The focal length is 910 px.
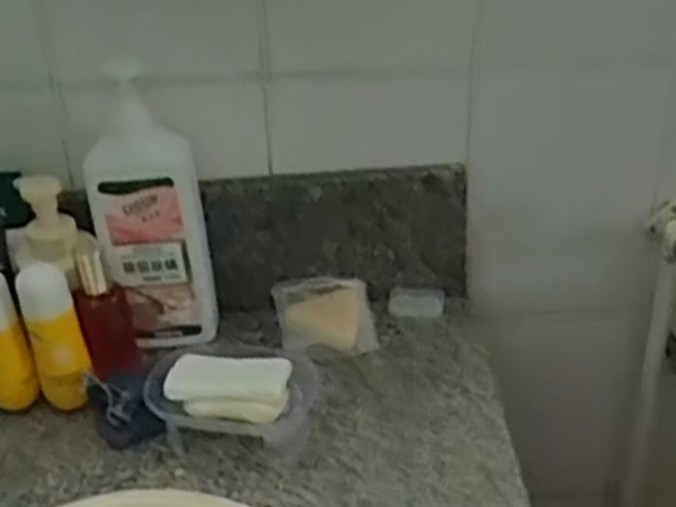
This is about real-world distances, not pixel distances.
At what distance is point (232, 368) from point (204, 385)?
2.9 cm

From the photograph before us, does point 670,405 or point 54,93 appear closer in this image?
point 54,93

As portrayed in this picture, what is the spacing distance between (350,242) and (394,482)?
25.5 cm

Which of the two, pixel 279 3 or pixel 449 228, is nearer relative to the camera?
pixel 449 228

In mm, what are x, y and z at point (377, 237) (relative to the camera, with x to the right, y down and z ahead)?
(39, -16, 907)

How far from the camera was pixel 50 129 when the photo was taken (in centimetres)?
86.1

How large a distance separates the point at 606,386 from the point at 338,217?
1.382 ft

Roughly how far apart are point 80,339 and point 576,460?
2.142 feet

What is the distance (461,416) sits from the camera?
2.679ft

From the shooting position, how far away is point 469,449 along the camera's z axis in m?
0.782

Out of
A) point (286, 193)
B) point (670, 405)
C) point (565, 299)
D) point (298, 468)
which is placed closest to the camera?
point (298, 468)

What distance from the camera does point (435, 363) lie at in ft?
2.868

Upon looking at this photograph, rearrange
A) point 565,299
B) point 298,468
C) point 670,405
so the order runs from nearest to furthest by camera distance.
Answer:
point 298,468 → point 565,299 → point 670,405

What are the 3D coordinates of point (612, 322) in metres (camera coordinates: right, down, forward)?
(0.307, 0.077, 1.020)

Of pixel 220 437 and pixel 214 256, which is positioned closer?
pixel 220 437

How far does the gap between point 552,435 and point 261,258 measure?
0.467 m

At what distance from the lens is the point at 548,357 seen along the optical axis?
3.493 ft

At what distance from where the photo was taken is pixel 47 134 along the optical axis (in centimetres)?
86.3

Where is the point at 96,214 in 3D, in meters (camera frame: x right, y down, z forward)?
(-0.222, -0.036, 0.842)

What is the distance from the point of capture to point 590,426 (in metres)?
1.123

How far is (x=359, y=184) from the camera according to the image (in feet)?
2.867

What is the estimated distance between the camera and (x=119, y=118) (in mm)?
828

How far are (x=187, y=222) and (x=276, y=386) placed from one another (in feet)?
0.587
